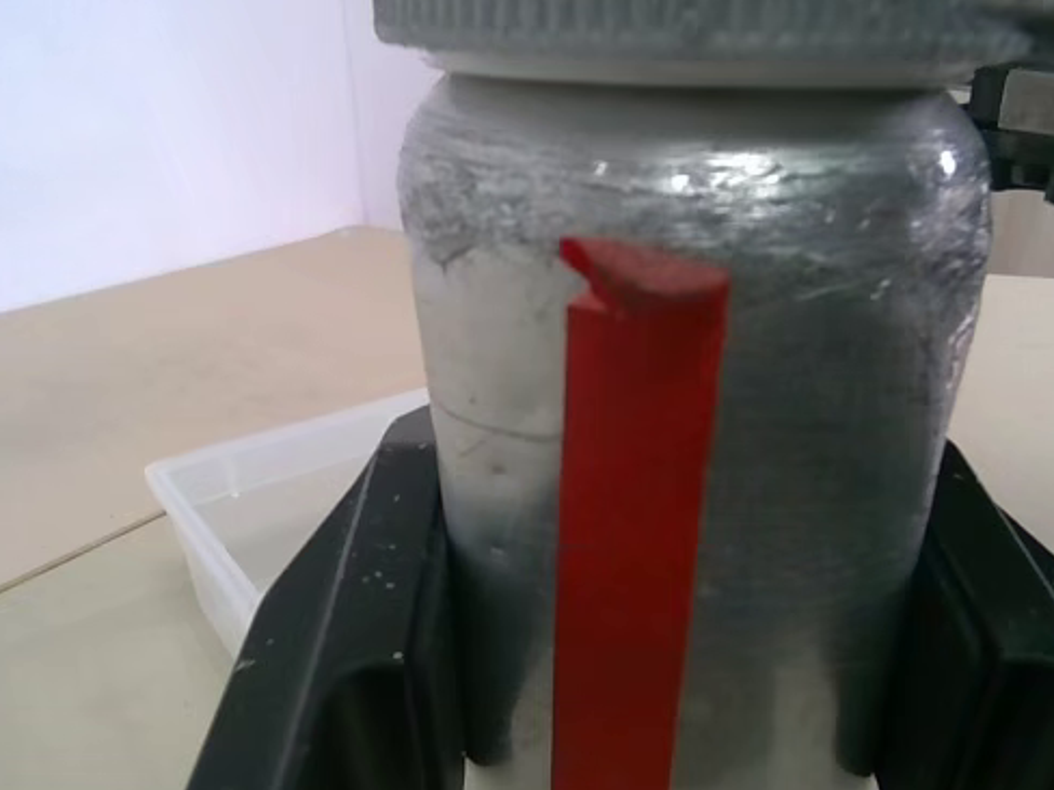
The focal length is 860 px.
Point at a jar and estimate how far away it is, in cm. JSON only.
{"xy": [700, 439], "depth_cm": 5.6}
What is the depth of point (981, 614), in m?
0.060
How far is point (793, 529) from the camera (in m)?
0.059
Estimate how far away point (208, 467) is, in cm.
24.7
